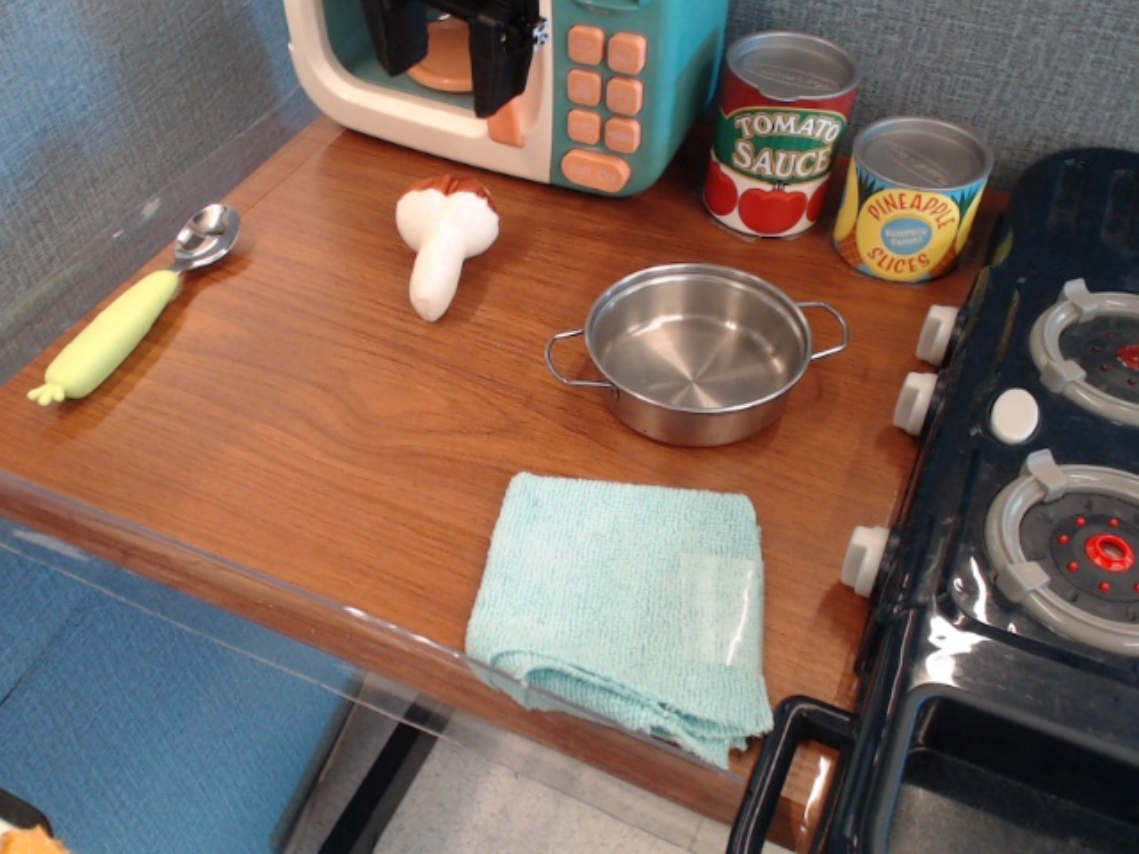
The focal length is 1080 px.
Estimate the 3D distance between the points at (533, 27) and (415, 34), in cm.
8.2
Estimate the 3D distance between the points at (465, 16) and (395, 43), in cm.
4.8
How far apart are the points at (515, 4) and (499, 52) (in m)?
0.020
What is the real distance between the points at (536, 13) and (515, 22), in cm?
1.0
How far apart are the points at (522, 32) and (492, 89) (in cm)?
2.9
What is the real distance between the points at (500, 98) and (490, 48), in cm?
3.4
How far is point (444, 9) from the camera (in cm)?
45.6
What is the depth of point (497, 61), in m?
0.444
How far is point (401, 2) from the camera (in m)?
0.475
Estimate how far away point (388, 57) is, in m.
0.486
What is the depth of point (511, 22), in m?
0.437
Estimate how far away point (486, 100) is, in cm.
46.3
